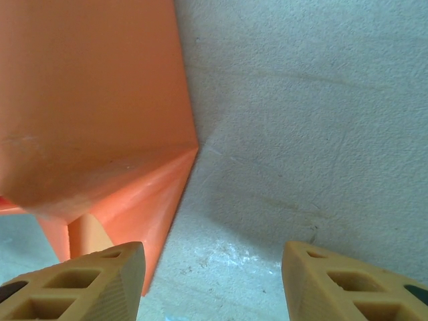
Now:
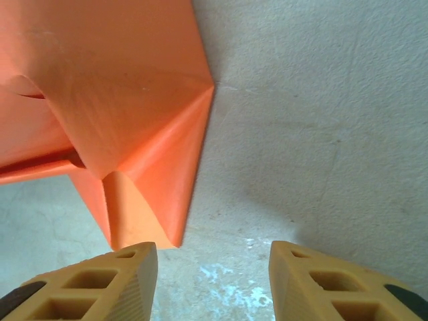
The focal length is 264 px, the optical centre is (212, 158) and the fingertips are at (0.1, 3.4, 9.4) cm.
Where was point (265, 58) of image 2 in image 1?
[253, 132]
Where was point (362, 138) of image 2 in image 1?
[339, 230]
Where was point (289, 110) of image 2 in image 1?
[272, 187]
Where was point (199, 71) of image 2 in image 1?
[184, 135]
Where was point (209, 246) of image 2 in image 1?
[177, 299]
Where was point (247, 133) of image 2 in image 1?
[227, 199]
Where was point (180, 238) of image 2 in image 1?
[147, 286]
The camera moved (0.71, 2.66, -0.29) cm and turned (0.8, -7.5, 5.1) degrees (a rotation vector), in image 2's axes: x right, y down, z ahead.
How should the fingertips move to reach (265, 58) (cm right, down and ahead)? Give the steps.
Same point in image 1: (253, 132)
Lens distortion: small
With the camera's turn undone = (253, 132) rotated by (-0.8, 7.5, -5.1) degrees = (287, 130)
Parallax in y = 130 - 58 = 72 px
Pixels from centre = 130 - 158 = -28 px
Depth = (focal length * move down - pixels from centre * move ahead) / parallax = (264 * 2.66 - (-28) * (-0.29)) / 72 = (702.24 - 8.12) / 72 = 694.12 / 72 = 9.6 cm
Right of the camera = (x - centre x) * depth / focal length = (265 - 212) * 9.6 / 264 = 1.9 cm
Down from the camera = (y - centre y) * depth / focal length = (58 - 158) * 9.6 / 264 = -3.6 cm
From the fingertips = (right, down, depth) - fingertips = (1.9, -3.6, 9.6) - (0.1, 3.4, 9.4) = (1.8, -7.0, 0.2) cm
If I closed now, would that point be between the fingertips? no
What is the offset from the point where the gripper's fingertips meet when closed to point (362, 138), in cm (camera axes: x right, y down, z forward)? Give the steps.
Same point in image 1: (339, 230)
Lens distortion: small
With the camera's turn undone = (339, 230) rotated by (-0.8, 7.5, -5.1) degrees = (392, 226)
Parallax in y = 226 - 138 = 88 px
Pixels from centre = 226 - 158 = 68 px
Depth = (focal length * move down - pixels from centre * move ahead) / parallax = (264 * 2.66 - 68 * (-0.29)) / 88 = (702.24 - (-19.72)) / 88 = 721.96 / 88 = 8.2 cm
Right of the camera = (x - centre x) * depth / focal length = (362 - 212) * 8.2 / 264 = 4.7 cm
Down from the camera = (y - centre y) * depth / focal length = (138 - 158) * 8.2 / 264 = -0.6 cm
From the fingertips = (right, down, depth) - fingertips = (4.7, -0.6, 8.2) - (0.1, 3.4, 9.4) = (4.6, -4.0, -1.2) cm
If I closed now, would that point be between the fingertips? no
